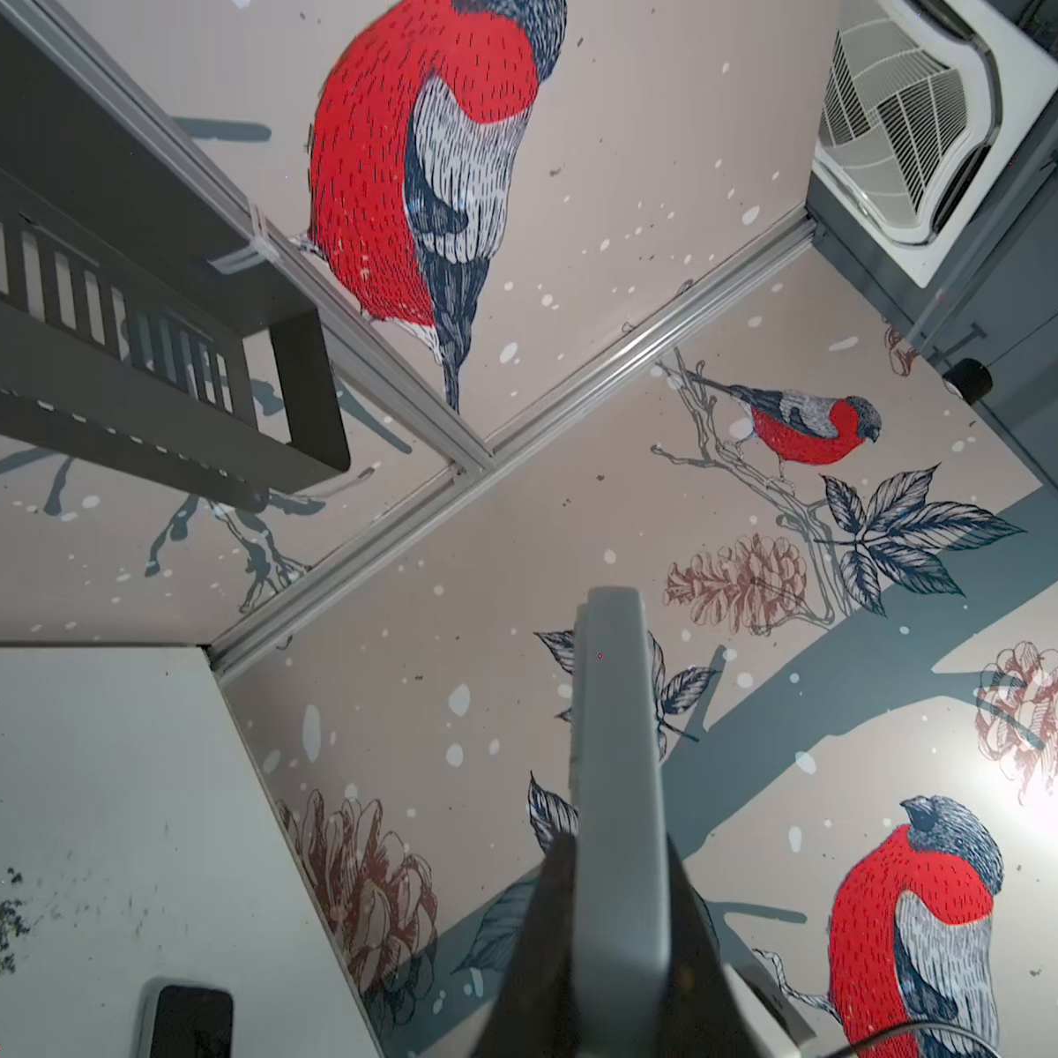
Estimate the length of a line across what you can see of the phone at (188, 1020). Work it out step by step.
Actual size ≈ 6.8 cm
Edge pixels: (142, 1020), (232, 1020)
Size in the image = 232 − 142 = 90 px
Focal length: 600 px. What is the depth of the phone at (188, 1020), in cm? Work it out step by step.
Distance from the camera = focal length × actual size ÷ size in the image = 600 × 6.8 ÷ 90 = 45.3 cm
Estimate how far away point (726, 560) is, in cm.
72.5
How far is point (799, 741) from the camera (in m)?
0.671
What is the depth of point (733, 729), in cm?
68.5
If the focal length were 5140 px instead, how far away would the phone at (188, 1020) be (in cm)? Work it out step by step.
Distance from the camera = focal length × actual size ÷ size in the image = 5140 × 6.8 ÷ 90 = 388.4 cm
